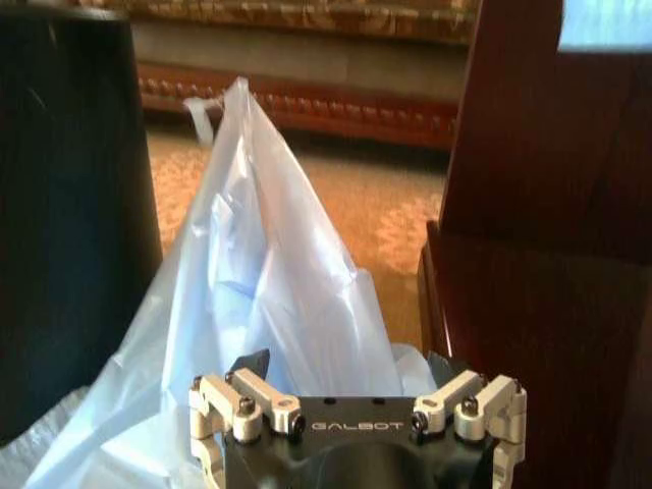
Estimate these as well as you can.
the depth at the point at 124,285 (cm)? Just the number. 31.1
Where along the depth axis is the point at 349,28, counting from the camera (cm)? Just the number. 67.4
Ranking the point at 15,283 and the point at 605,132 by distance from the camera, which comes out farther? point at 605,132
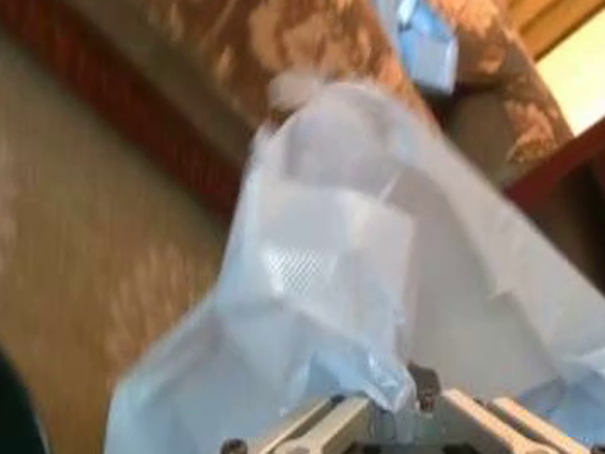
the depth at the point at 97,429 (cm)? Just the number. 76.3
Where along the depth axis is the point at 356,19, counting from the camera (cm)? Just the number. 84.6
Ranking the point at 126,197 and the point at 204,17 by distance from the camera, which comes out farther? point at 126,197
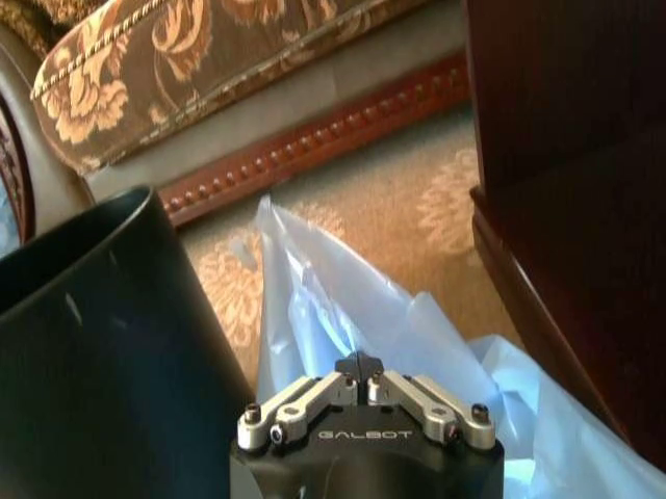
the depth at the point at 426,33 (cm)? Just the number. 71.9
Where along the depth axis is the point at 522,286, counting from the camera (cm)? Just the number. 35.0
Ranking the point at 620,301 and the point at 143,155 by distance from the camera, which comes out farther? point at 143,155
